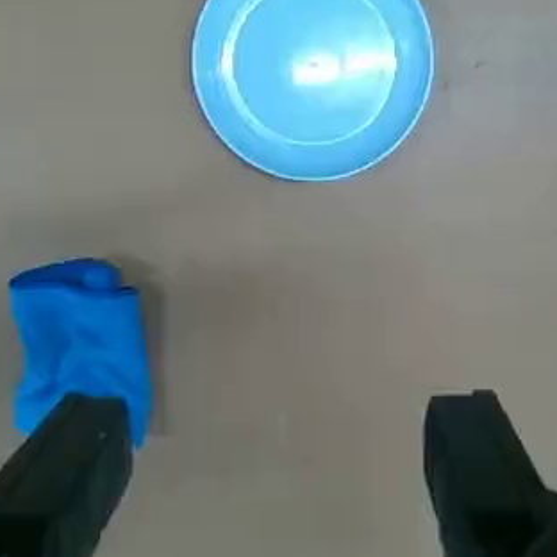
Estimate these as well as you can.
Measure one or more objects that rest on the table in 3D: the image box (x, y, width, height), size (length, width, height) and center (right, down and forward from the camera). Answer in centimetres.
- blue cloth: [9, 259, 145, 187]; [15.2, 11.1, 3.7]; [-16.4, 5.8, 61.8] cm

